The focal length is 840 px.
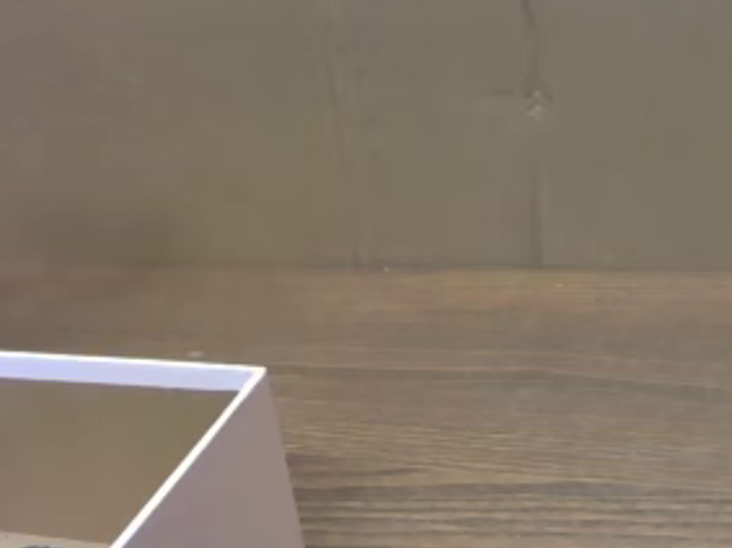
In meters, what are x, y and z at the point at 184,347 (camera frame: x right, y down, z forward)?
(-0.123, 0.051, 0.601)

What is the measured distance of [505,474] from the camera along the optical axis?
41.7 centimetres

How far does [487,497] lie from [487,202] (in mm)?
286

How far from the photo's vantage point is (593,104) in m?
0.580

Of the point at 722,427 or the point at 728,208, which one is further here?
the point at 728,208

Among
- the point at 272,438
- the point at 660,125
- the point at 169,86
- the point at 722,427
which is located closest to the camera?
the point at 272,438

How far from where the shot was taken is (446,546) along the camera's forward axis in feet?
1.232

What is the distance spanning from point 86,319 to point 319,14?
289 millimetres

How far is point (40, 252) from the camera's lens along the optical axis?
79.1 centimetres

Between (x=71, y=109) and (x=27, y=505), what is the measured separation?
1.297ft

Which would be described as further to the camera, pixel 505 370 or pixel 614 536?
pixel 505 370

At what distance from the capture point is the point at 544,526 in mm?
378

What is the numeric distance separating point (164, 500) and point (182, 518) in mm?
13

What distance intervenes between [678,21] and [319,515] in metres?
0.389

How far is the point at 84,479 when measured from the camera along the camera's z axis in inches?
15.60

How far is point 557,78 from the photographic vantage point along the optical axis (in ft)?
1.908

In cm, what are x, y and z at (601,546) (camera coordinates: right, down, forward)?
(10.4, 12.1, 36.0)

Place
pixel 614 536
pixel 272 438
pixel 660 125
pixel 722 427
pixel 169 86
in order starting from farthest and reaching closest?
1. pixel 169 86
2. pixel 660 125
3. pixel 722 427
4. pixel 614 536
5. pixel 272 438

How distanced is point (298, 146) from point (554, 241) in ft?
0.696

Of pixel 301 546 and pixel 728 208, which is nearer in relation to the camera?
pixel 301 546

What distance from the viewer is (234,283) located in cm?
69.5

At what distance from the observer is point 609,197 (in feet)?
1.980

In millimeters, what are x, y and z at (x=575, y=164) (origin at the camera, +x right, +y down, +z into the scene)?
(154, -80, 602)
